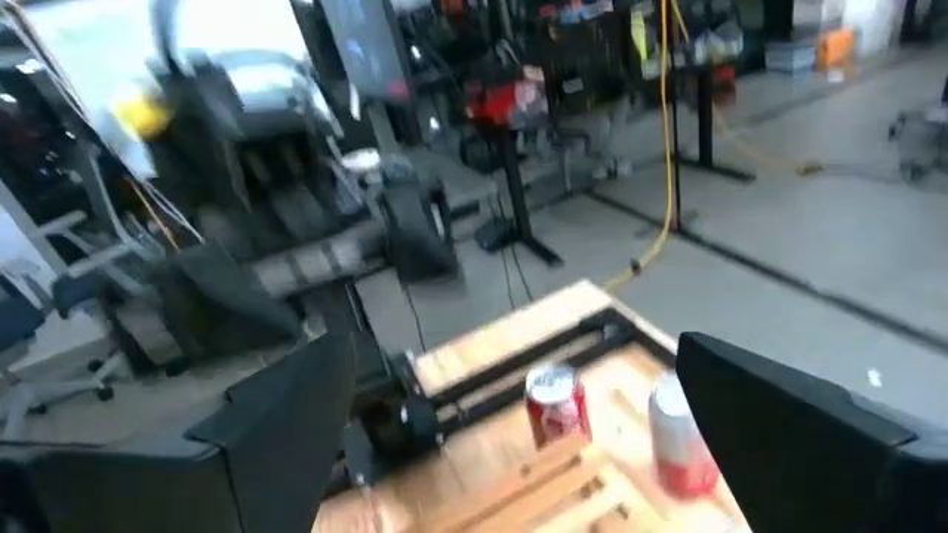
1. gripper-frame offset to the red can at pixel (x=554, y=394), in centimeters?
right: 6.2 / down: 24.2 / forward: 32.0
